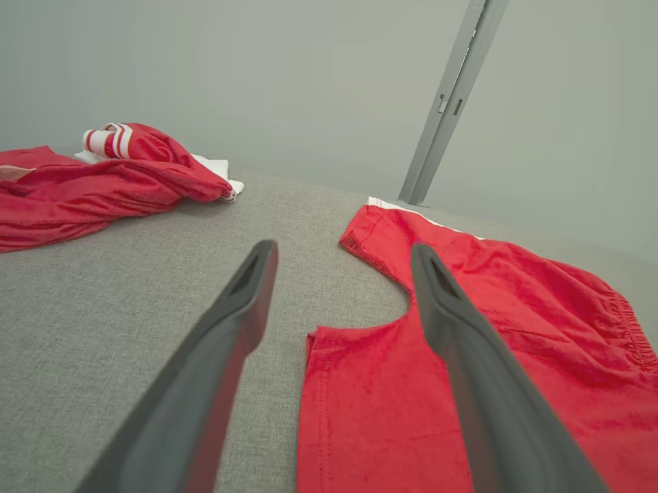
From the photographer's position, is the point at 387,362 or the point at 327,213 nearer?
the point at 387,362

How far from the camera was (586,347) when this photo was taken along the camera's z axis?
11.11 inches

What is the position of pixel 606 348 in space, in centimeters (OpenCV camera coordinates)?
(23.4, 8.6, 27.4)

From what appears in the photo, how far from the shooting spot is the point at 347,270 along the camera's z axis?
31.4cm

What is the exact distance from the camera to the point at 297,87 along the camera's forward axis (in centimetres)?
64.9

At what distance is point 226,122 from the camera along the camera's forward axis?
2.231ft

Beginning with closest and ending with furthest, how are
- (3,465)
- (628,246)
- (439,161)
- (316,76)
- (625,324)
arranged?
(3,465)
(625,324)
(316,76)
(439,161)
(628,246)

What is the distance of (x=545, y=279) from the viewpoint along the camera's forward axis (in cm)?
34.5

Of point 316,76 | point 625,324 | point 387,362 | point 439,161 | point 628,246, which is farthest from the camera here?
point 628,246

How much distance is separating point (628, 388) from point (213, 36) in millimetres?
749

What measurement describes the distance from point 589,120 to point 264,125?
71.3cm

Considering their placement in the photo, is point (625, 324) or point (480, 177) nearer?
point (625, 324)

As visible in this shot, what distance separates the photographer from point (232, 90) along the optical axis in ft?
2.12

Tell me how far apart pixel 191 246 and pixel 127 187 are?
0.07m

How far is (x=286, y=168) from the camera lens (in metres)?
0.74

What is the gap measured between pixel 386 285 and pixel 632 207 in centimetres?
92.0

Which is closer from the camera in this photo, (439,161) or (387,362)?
(387,362)

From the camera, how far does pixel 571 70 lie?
0.65 metres

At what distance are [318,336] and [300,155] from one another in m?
0.57

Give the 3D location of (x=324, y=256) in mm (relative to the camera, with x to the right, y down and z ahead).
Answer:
(-5, 9, 323)

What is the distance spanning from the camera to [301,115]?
26.72 inches

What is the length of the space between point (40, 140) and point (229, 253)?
0.68 meters

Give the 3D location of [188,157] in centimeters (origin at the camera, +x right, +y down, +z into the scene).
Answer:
(-14.3, -9.2, 33.9)
